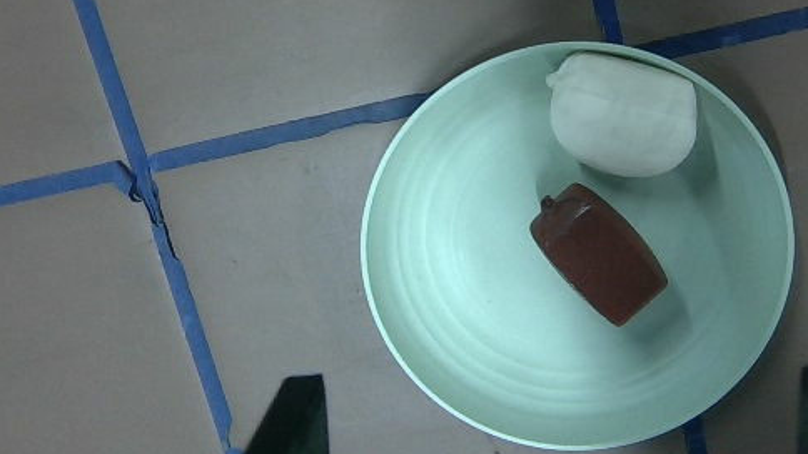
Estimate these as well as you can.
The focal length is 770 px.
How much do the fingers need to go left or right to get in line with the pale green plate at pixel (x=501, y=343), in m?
Left 0.012m

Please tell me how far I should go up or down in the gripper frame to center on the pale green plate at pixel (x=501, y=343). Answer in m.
Down 0.082m

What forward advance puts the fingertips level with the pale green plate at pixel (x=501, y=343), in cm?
22.1cm

